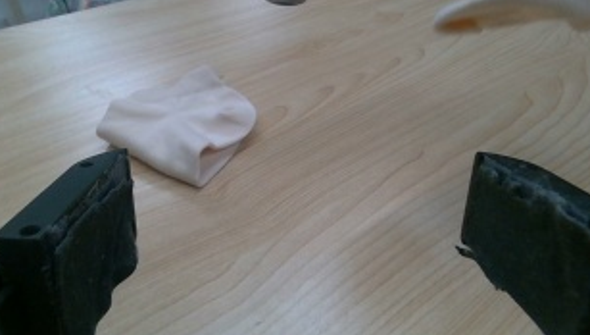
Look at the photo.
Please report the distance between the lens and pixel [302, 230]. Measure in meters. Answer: 0.240 m
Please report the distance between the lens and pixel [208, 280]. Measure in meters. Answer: 0.211 m
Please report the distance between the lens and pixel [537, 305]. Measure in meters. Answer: 0.080 m
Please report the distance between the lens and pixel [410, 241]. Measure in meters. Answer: 0.242 m
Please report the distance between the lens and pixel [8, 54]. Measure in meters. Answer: 0.339 m
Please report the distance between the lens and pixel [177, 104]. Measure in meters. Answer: 0.283 m
